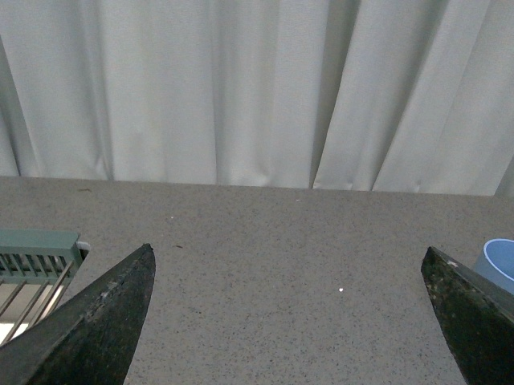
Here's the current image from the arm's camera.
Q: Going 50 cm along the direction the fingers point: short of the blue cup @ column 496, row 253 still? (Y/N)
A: N
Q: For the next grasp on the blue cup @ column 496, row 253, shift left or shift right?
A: Right for the blue cup @ column 496, row 253.
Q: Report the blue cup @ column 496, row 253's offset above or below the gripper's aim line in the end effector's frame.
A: Go 18.9 cm down.
